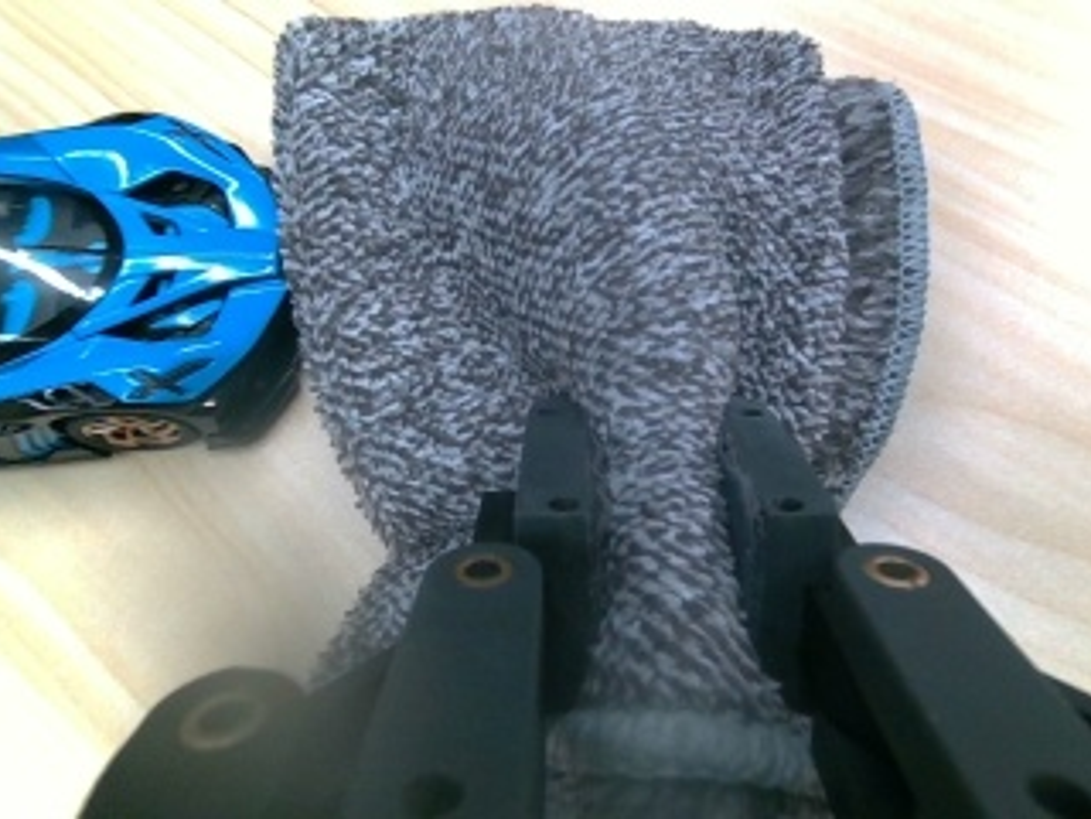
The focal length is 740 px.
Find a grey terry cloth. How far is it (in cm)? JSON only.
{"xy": [601, 203], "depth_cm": 10.1}
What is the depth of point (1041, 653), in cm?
12.7
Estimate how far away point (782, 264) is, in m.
0.114
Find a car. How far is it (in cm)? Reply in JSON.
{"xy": [76, 319], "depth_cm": 13.2}
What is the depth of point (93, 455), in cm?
14.6
